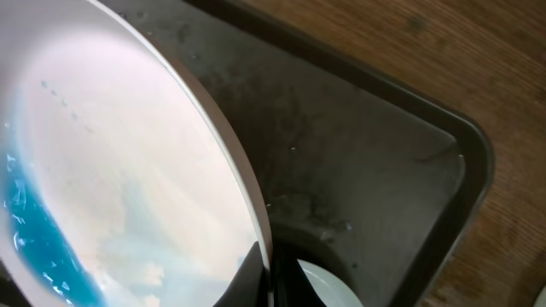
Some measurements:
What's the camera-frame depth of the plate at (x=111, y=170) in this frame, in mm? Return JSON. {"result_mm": 118}
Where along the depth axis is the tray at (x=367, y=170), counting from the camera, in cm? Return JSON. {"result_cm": 23.0}
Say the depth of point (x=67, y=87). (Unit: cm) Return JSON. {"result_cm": 11.1}
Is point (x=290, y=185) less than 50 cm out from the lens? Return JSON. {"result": true}
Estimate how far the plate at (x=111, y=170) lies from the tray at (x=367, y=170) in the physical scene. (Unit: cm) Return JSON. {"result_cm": 18.7}
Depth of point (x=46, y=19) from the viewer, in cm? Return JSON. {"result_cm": 10.0}
